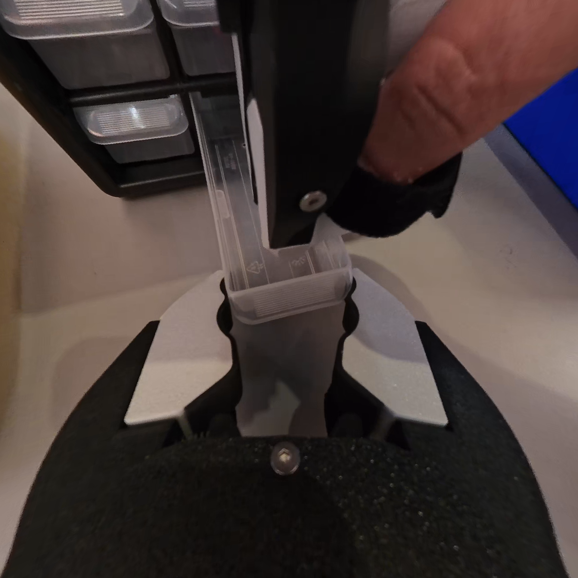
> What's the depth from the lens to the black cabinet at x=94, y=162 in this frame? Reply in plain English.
The black cabinet at x=94, y=162 sits about 144 mm away.
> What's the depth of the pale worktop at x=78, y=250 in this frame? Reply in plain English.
The pale worktop at x=78, y=250 sits about 167 mm away.
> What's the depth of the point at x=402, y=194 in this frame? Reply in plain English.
The point at x=402, y=194 sits about 57 mm away.
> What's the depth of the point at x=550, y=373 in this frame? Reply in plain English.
The point at x=550, y=373 sits about 155 mm away.
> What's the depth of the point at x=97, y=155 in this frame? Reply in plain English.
The point at x=97, y=155 sits about 145 mm away.
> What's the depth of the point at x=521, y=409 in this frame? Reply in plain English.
The point at x=521, y=409 sits about 147 mm away.
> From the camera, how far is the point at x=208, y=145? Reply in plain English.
The point at x=208, y=145 sits about 156 mm away.
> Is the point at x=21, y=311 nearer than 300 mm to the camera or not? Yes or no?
yes
